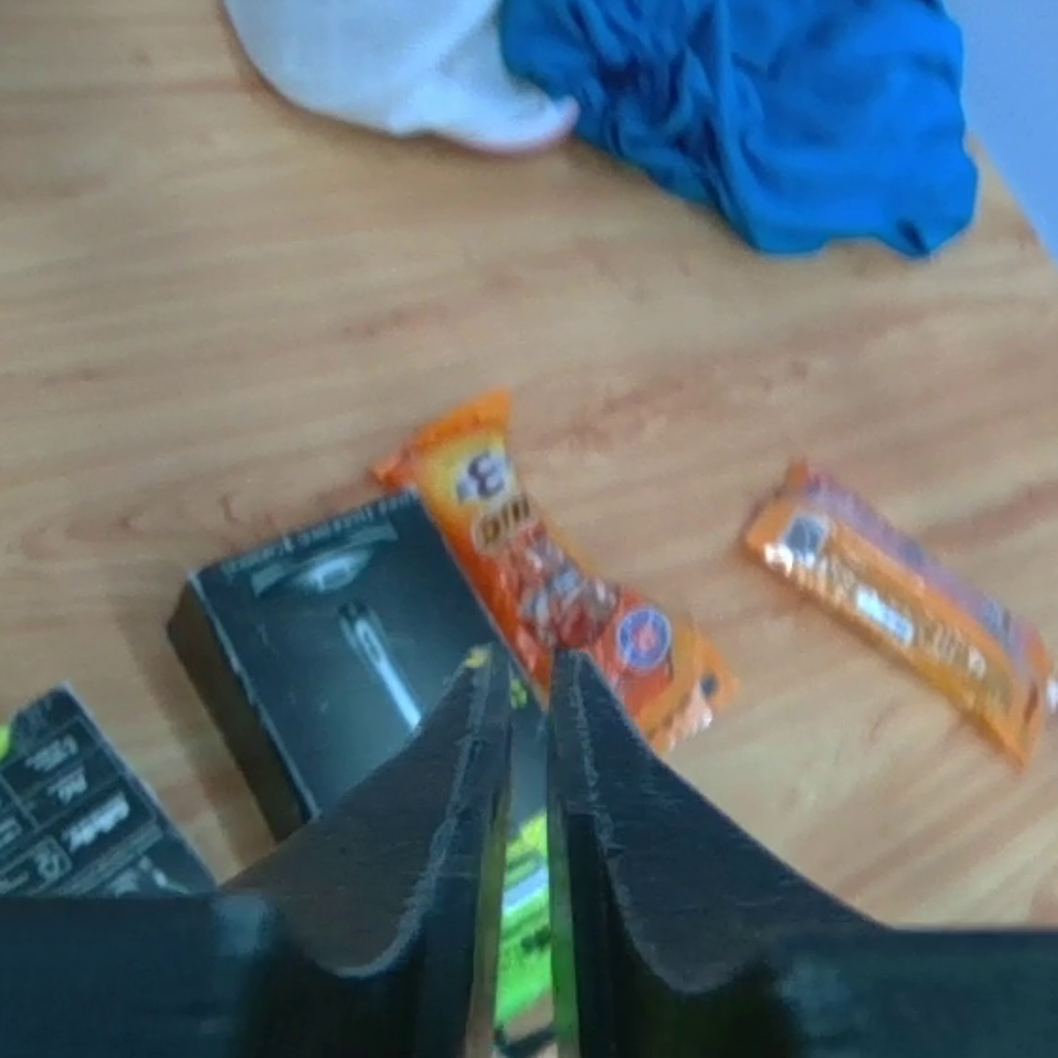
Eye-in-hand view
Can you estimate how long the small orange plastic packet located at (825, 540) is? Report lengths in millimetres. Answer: 181 millimetres
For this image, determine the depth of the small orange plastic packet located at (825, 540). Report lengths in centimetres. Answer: 59.3 centimetres
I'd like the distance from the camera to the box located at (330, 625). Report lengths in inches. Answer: 17.1 inches
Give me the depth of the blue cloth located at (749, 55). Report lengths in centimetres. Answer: 71.5 centimetres
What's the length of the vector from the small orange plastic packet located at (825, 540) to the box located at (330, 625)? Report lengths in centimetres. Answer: 26.7 centimetres
